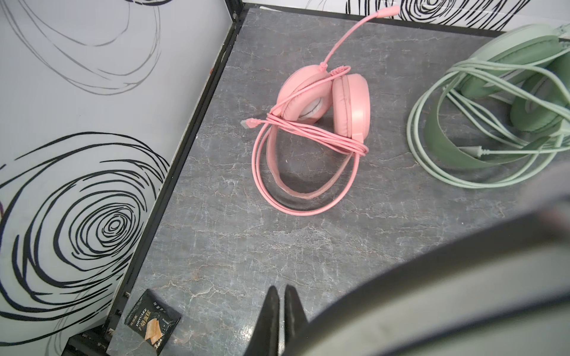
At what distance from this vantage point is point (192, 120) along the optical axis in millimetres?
469

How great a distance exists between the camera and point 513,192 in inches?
12.11

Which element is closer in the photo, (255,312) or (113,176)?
(255,312)

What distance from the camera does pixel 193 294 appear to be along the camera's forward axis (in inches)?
13.14

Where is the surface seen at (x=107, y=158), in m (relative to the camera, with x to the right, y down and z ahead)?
(-0.289, -0.034, 0.328)

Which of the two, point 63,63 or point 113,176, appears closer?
point 63,63

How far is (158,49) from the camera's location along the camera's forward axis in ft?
1.185

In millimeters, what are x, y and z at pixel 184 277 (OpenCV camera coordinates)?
(-170, 155, 343)

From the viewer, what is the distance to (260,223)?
1.139 ft

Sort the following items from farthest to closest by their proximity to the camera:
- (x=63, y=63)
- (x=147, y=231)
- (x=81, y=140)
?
1. (x=147, y=231)
2. (x=81, y=140)
3. (x=63, y=63)

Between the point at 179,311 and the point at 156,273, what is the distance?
7.3 centimetres

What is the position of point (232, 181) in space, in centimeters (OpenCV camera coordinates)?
(-9.4, 0.1, 37.3)

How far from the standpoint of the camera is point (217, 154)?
390 mm

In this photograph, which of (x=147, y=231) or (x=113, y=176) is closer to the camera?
(x=113, y=176)

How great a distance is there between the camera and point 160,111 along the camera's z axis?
1.297ft

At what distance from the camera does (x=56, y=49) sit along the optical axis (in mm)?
242

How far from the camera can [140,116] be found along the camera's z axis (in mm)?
360

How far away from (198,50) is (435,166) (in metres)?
0.511

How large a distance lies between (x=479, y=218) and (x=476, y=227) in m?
0.016

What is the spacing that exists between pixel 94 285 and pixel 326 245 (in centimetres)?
41.8

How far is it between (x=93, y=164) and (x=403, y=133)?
51.3 centimetres

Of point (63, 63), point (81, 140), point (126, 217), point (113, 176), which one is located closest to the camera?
point (63, 63)

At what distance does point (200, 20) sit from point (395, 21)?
0.419m
